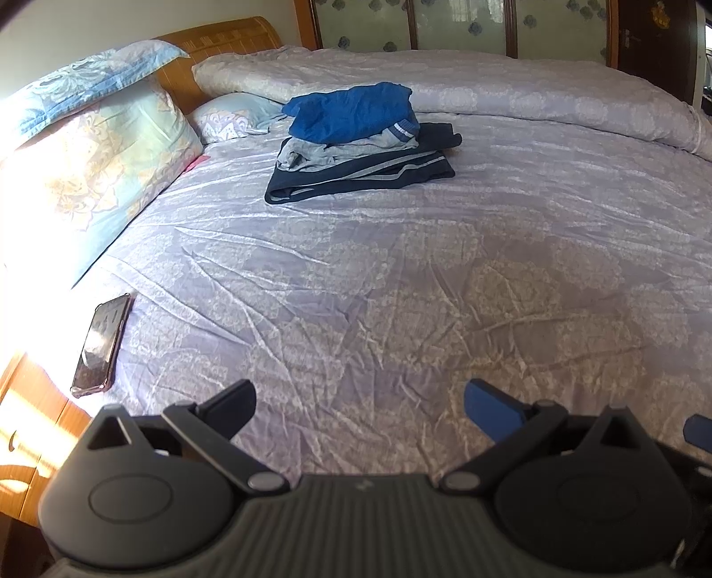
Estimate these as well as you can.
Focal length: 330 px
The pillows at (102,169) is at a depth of 50 cm.
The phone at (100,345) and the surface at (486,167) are 66 cm apart.
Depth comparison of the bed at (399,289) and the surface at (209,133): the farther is the surface at (209,133).
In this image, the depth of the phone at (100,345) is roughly 33 cm.
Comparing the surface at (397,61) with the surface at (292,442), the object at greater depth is the surface at (397,61).
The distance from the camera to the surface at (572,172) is 50 cm.
